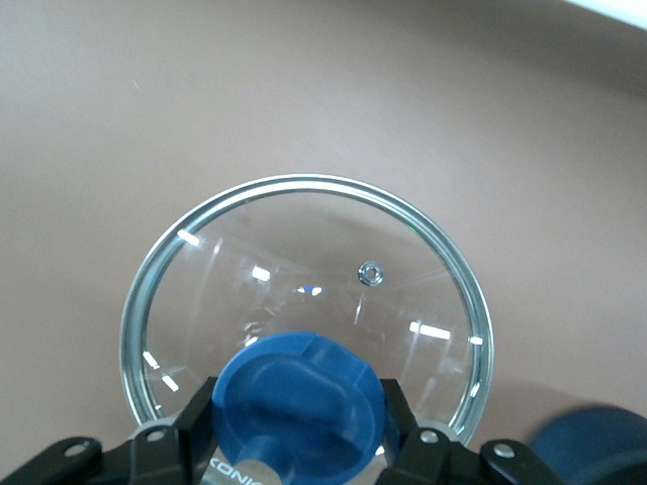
### Distance from the surface at column 158, row 220 to the surface at column 102, row 269? [inches]
3.2 in

### From this vantage point, how far off is the surface at column 158, row 220? [inches]
15.6 in

### distance camera the surface at column 143, row 351
[inches]
7.4 in

### Along the viewing direction, how far away is the surface at column 117, row 273? [inches]
16.0 in

### How far off is the surface at column 423, row 170 from whoever took this picture? [inches]
14.6 in

### Quick check: how far is the surface at column 189, row 253 from the surface at column 143, row 351? [inches]
5.4 in

### Does the surface at column 102, row 269 appear deeper in the image than the surface at column 189, row 253? (Y/N)
Y

### How long would a straight line from the surface at column 427, row 78 to the surface at column 423, row 170 be? [inches]
3.3 in

